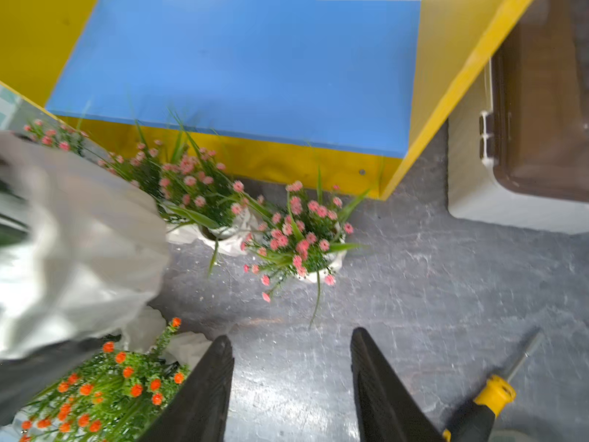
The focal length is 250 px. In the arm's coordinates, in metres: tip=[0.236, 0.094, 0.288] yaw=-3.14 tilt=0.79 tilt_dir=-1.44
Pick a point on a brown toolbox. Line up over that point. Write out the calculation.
Brown toolbox: at (570, 115)
Going straight down, the gripper lands at: (310, 316)
Gap right in the picture ≈ 0.197 m
Gap up in the picture ≈ 0.141 m
Picture right, in the arm's axes = (cos(yaw), sin(yaw)) = (cos(-3.14), sin(-3.14)) = (-1.000, -0.002)
Picture up, in the arm's axes = (-sin(yaw), cos(yaw)) = (0.002, -1.000)
Move = gap right × picture right + gap up × picture up = 0.197 × (-1.000, -0.002) + 0.141 × (0.002, -1.000) = (-0.197, -0.141) m
Goal = tip + move = (0.236, 0.094) + (-0.197, -0.141) = (0.039, -0.047) m
Distance to move = √((-0.197)² + (-0.141)²) = 0.242 m
Lined up before the move (within 0.02 m)? 0.242 ≥ 0.02, so no
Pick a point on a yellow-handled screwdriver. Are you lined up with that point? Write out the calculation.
Yellow-handled screwdriver: at (493, 393)
Going straight down, the gripper lands at: (310, 316)
Gap right in the picture ≈ 0.215 m
Gap up in the picture ≈ -0.075 m
Picture right, in the arm's axes = (cos(yaw), sin(yaw)) = (cos(-3.14), sin(-3.14)) = (-1.000, -0.002)
Picture up, in the arm's axes = (-sin(yaw), cos(yaw)) = (0.002, -1.000)
Move = gap right × picture right + gap up × picture up = 0.215 × (-1.000, -0.002) + (-0.075) × (0.002, -1.000) = (-0.215, 0.075) m
Goal = tip + move = (0.236, 0.094) + (-0.215, 0.075) = (0.021, 0.169) m
Distance to move = √((-0.215)² + 0.075²) = 0.228 m
Lined up (within 0.02 m)? 0.228 ≥ 0.02, so no
